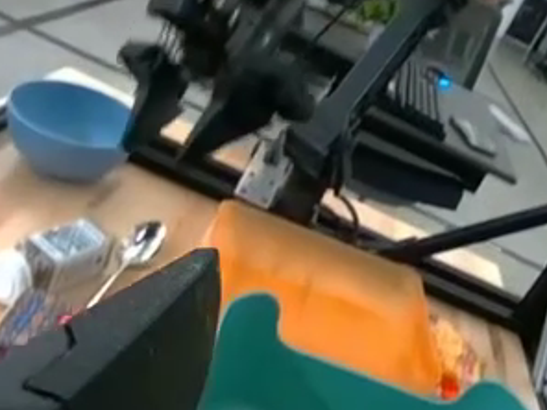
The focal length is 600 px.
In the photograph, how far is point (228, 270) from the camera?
27.33 inches

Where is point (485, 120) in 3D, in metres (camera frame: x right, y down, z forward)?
(0.544, -0.215, 1.479)

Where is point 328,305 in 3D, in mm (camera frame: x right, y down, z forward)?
(66, 118, 713)

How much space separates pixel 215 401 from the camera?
512mm

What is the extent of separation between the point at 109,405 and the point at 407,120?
1.22 metres

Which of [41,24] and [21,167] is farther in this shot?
[41,24]

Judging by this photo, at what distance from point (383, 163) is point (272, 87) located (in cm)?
83.3

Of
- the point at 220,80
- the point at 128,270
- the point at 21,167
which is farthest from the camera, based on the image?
the point at 21,167

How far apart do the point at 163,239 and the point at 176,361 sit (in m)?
0.59

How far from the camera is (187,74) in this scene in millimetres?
511

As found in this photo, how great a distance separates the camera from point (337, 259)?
0.73 meters

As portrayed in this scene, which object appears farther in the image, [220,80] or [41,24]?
[41,24]

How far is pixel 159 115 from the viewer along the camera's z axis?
1.720ft

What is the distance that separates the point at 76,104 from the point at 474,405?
1.870 ft

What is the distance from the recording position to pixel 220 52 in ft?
1.59

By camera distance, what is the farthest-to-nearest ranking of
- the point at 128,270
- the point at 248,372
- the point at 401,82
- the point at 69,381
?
the point at 401,82 → the point at 128,270 → the point at 248,372 → the point at 69,381

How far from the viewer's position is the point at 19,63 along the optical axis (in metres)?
2.90

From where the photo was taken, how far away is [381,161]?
1.26 metres

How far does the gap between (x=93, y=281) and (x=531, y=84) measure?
5.09 metres

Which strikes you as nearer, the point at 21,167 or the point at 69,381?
the point at 69,381

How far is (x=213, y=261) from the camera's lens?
0.10 metres

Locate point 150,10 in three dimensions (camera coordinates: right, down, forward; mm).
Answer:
(-95, -153, 475)

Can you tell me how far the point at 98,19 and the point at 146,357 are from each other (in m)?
3.97
